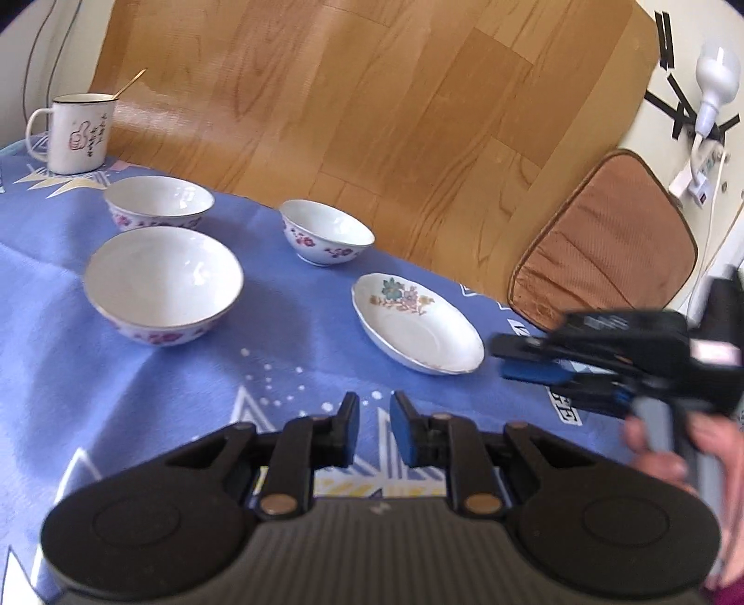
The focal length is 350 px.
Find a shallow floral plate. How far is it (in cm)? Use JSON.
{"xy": [416, 323], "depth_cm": 29.4}
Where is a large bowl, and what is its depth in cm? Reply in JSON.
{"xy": [164, 286], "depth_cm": 17.3}
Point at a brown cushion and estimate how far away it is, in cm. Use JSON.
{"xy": [609, 242], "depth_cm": 44.4}
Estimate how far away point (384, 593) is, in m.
0.04
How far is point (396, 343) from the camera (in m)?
0.26
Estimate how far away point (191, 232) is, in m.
0.19
